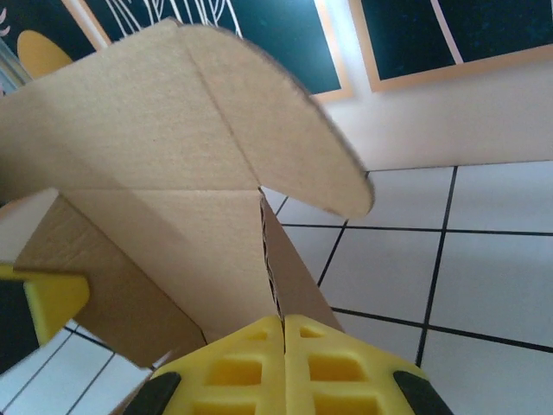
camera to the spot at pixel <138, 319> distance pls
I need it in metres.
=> 0.232 metres.
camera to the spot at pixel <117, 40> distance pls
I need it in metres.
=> 0.469 metres.
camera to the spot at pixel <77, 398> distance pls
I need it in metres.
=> 0.340 metres.
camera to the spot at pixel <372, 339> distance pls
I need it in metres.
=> 0.263 metres.
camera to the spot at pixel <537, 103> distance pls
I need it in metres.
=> 0.297 metres.
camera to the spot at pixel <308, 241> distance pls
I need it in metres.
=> 0.377 metres.
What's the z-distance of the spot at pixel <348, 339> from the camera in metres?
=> 0.077 metres.
